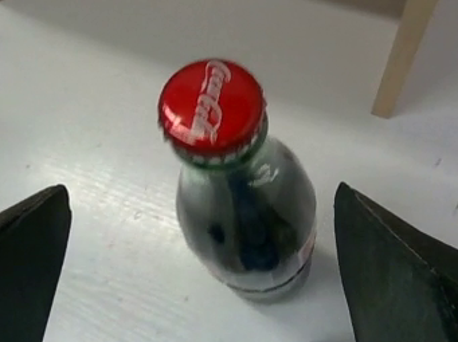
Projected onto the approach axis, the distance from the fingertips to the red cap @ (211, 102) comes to 1 centimetre.
